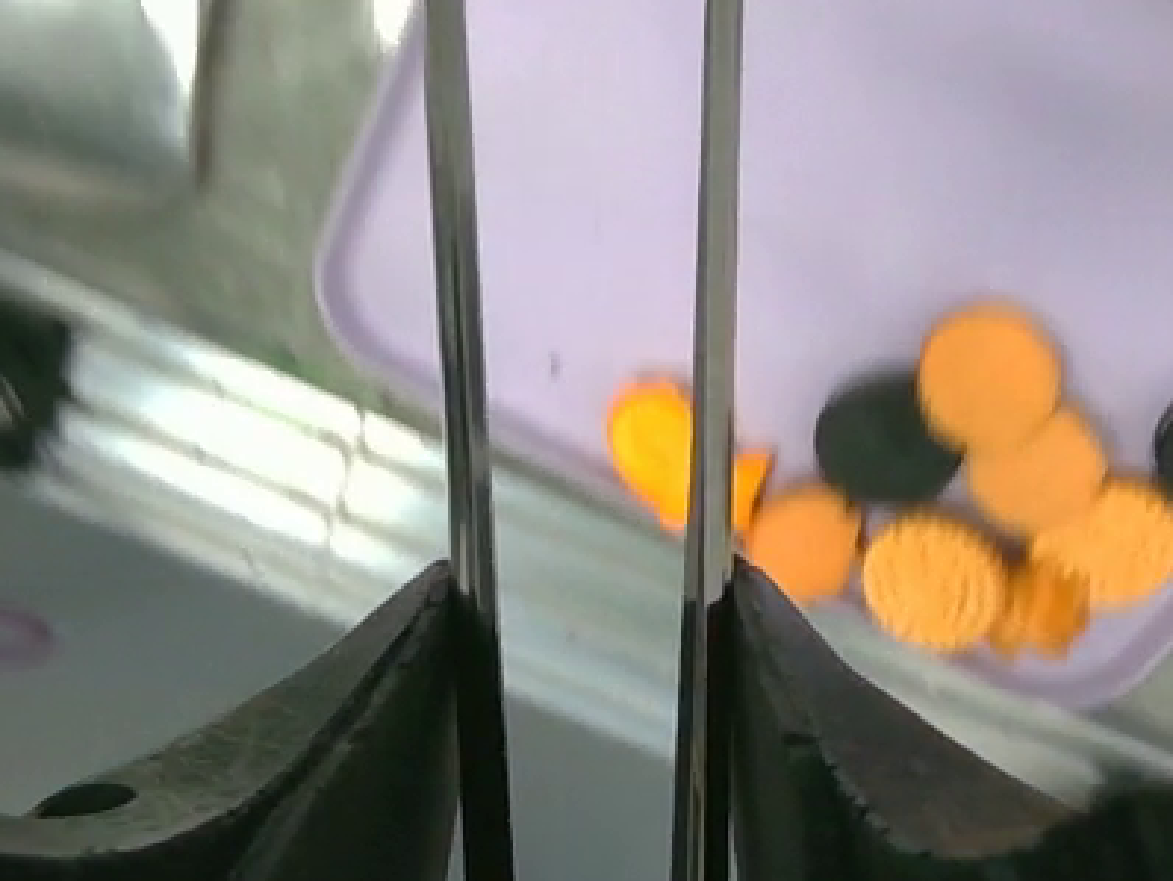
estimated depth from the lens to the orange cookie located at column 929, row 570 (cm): 37.4
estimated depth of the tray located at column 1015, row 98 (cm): 32.1
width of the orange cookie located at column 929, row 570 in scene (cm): 4.5
